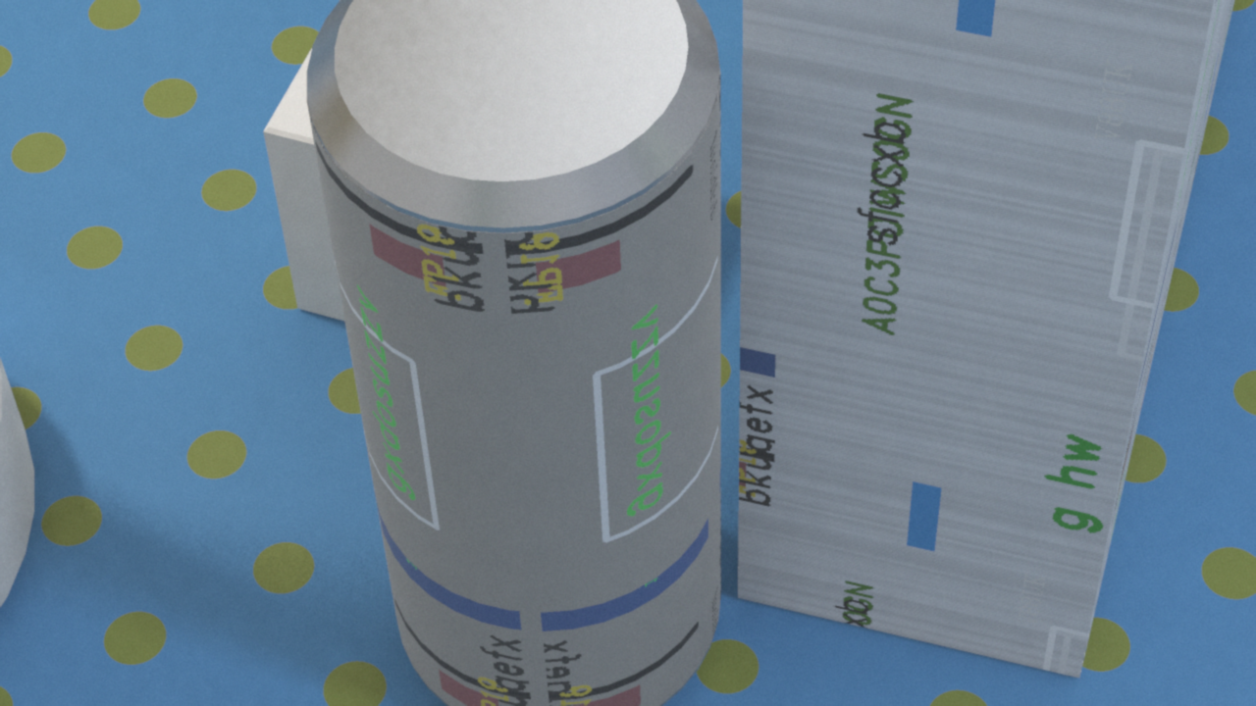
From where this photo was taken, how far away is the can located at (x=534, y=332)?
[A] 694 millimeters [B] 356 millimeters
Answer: [B]
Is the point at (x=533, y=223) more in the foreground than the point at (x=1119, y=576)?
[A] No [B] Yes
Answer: [B]
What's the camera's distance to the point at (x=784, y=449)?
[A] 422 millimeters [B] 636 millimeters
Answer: [A]
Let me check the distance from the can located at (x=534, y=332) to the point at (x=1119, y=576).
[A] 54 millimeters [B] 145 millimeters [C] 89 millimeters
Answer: [B]
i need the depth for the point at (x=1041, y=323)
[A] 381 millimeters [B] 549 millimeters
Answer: [A]
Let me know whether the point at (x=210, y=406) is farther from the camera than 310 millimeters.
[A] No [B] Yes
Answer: [B]
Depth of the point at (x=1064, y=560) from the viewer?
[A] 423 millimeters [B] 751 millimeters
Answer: [A]
